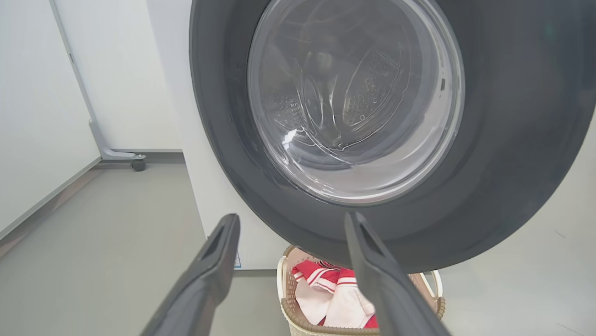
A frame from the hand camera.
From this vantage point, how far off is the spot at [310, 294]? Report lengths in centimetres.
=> 46.2
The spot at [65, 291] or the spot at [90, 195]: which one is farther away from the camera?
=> spot at [90, 195]
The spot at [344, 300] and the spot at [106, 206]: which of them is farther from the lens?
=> spot at [106, 206]
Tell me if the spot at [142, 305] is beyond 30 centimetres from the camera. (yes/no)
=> yes
